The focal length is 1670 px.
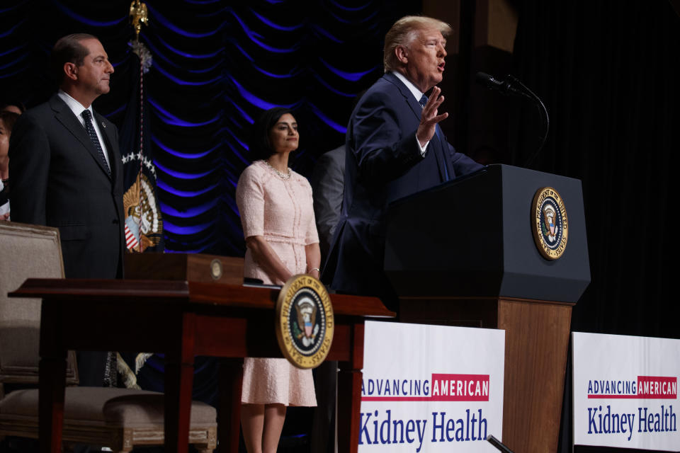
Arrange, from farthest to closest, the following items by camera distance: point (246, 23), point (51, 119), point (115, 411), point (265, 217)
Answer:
point (246, 23) → point (265, 217) → point (51, 119) → point (115, 411)

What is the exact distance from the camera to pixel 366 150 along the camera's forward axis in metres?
4.47

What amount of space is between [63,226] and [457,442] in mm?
1867

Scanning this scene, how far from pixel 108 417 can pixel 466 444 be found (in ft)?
3.61

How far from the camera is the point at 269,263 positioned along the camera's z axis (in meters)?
6.53

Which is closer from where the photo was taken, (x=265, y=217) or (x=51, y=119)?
(x=51, y=119)

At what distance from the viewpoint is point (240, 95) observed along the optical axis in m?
10.6

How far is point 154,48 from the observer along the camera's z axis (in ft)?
32.4

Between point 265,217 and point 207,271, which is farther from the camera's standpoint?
point 265,217

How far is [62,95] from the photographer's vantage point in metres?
5.69

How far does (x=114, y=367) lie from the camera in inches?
347

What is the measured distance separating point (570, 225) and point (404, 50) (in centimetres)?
77

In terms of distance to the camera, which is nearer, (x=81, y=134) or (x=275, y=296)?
(x=275, y=296)

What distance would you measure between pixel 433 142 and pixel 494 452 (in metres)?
0.96

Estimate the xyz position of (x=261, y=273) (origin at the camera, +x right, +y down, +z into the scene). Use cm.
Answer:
(-31, 19, 662)

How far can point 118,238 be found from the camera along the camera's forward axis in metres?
5.67

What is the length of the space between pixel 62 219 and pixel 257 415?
1238 mm

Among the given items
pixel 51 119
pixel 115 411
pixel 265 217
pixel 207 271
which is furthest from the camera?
pixel 265 217

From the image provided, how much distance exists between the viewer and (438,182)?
4762mm

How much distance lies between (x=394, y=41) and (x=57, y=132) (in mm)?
1199

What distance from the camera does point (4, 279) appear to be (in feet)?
13.7

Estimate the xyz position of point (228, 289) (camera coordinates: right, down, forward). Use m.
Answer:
(-0.19, 0.11, 2.81)

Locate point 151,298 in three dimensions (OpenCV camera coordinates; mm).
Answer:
(-305, 117, 2707)
